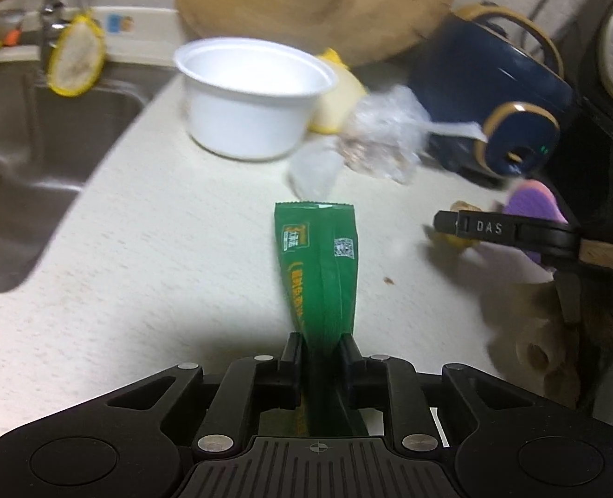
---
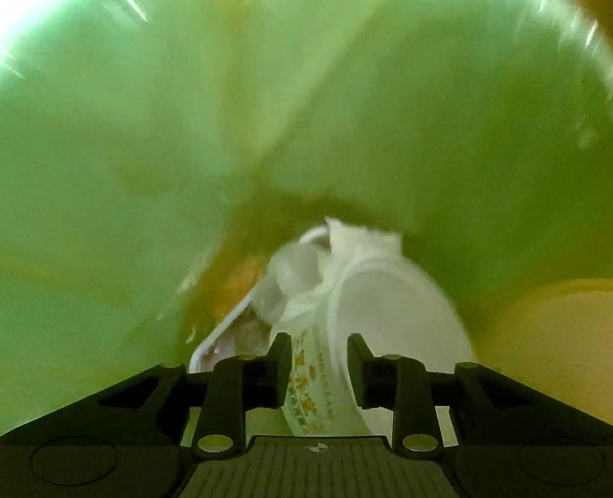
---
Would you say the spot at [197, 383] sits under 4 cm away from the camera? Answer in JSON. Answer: {"value": false}
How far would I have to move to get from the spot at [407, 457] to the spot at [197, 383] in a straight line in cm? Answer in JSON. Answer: {"value_cm": 5.7}
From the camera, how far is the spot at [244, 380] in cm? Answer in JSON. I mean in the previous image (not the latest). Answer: {"value_cm": 8.6}
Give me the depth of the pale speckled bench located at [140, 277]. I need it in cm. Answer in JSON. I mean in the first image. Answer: {"value_cm": 20.3}
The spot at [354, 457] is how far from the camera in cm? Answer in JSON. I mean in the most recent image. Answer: {"value_cm": 5.5}
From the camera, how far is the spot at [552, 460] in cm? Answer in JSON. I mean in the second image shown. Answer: {"value_cm": 4.3}
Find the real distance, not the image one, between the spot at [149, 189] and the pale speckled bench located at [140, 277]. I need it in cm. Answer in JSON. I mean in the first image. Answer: {"value_cm": 8.5}
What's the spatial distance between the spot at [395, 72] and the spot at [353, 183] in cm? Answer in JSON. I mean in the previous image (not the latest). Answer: {"value_cm": 36.0}
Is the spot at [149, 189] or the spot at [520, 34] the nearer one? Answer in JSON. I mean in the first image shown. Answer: {"value": "spot at [149, 189]"}
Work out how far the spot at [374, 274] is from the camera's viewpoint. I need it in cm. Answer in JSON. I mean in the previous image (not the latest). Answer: {"value_cm": 26.0}
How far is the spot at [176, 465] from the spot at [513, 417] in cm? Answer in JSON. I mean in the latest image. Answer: {"value_cm": 6.9}
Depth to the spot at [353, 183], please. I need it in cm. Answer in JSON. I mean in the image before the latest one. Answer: {"value_cm": 33.3}
